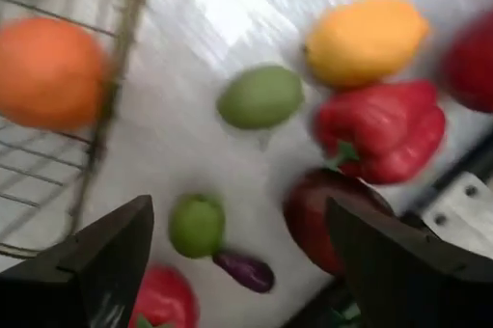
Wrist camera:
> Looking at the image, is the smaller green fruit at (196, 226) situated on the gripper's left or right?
left
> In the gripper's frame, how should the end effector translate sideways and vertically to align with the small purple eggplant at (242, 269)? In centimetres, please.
right: 1.4 cm; down: 11.4 cm
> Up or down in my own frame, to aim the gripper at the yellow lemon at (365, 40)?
up
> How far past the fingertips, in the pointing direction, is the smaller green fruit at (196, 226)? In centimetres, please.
9.5 cm
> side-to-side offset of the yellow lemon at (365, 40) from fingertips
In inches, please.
right: 3.3 in
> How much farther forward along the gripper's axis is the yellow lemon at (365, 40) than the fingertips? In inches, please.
4.4 in
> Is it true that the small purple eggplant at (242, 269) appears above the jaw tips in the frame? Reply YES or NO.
NO
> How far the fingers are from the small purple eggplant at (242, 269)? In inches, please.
6.2 in
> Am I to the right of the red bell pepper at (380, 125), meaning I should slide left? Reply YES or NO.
NO
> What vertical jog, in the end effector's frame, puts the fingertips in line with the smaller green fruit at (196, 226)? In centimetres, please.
down: 6.7 cm
